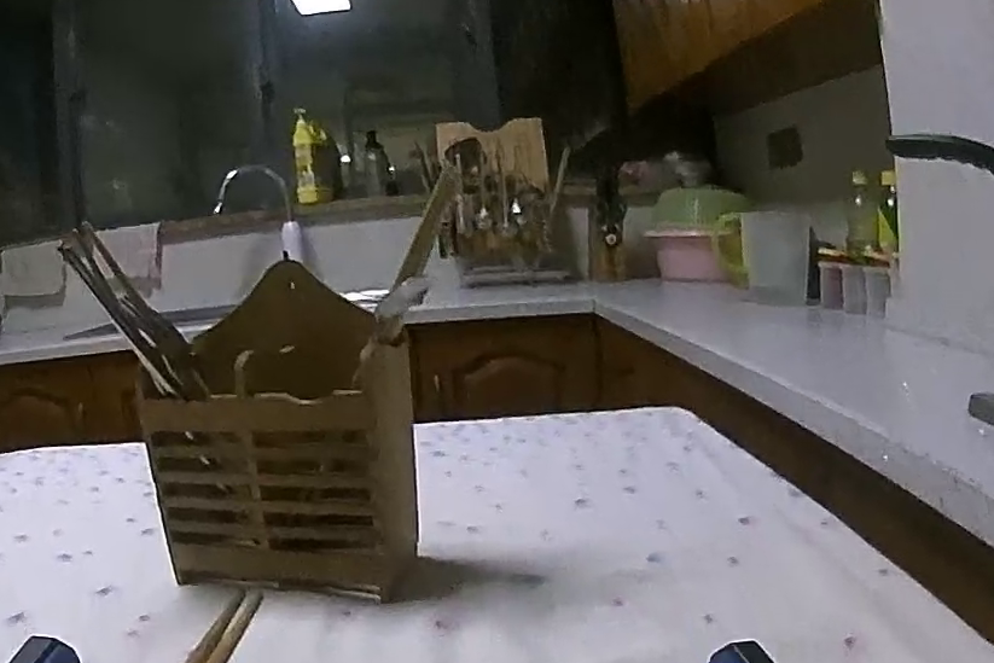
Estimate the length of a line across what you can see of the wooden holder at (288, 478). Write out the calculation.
Real size ~ 18.6 cm
Edge pixels: (268, 270), (285, 586)
Size in the image = sqrt((285 - 268)**2 + (586 - 270)**2) = 316 px
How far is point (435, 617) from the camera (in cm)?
36.9
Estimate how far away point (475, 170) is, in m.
1.682
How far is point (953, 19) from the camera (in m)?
0.556
